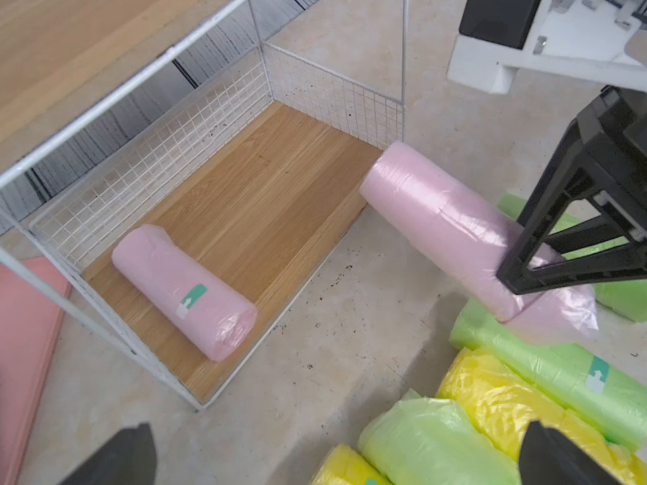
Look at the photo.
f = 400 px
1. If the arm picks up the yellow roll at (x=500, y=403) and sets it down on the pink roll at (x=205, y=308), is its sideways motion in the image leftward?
Yes
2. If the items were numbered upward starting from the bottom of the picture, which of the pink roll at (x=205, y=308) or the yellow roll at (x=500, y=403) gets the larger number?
The pink roll
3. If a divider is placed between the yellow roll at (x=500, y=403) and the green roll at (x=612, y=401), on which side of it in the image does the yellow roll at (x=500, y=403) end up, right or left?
Left
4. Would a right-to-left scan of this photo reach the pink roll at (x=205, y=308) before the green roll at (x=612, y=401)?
No
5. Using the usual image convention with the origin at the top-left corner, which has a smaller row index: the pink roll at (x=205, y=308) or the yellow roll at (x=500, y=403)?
The pink roll
